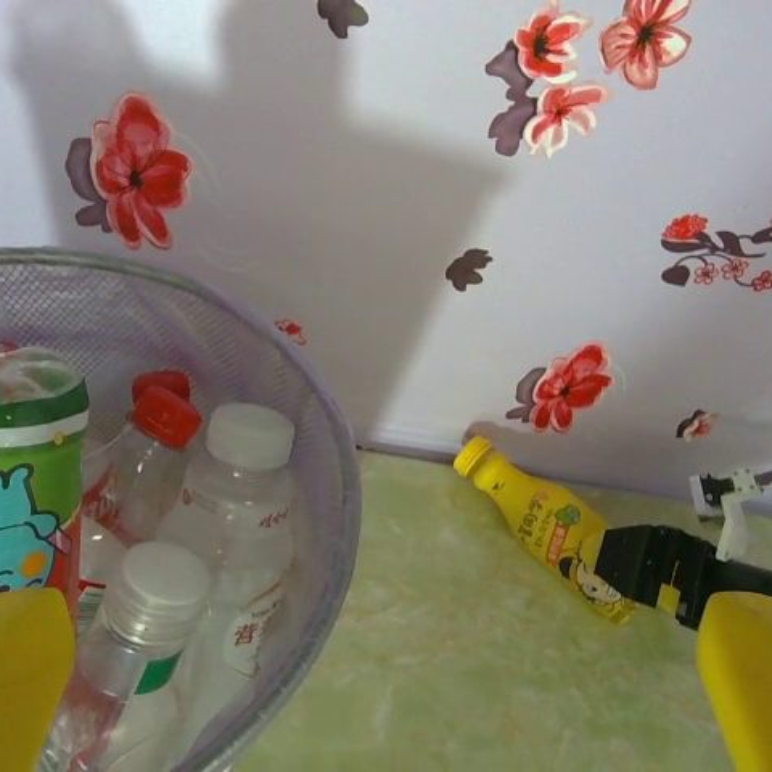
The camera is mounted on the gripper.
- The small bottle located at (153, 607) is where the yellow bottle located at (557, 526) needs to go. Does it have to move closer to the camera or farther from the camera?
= closer
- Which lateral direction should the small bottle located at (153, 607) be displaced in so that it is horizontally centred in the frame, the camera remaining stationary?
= right
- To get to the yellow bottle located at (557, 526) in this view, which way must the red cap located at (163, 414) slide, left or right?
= right
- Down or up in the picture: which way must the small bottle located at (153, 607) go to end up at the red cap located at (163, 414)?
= up
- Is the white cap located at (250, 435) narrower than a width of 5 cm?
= Yes
